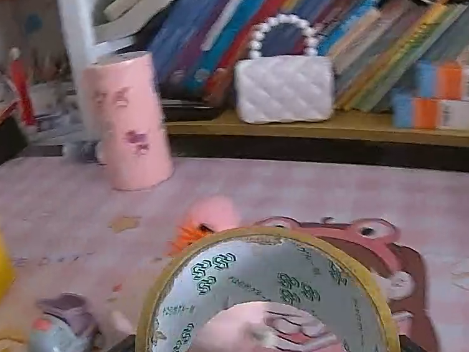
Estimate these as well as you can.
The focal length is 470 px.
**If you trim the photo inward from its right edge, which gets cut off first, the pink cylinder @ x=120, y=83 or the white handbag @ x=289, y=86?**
the white handbag

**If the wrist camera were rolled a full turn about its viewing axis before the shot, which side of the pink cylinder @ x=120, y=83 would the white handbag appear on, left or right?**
right

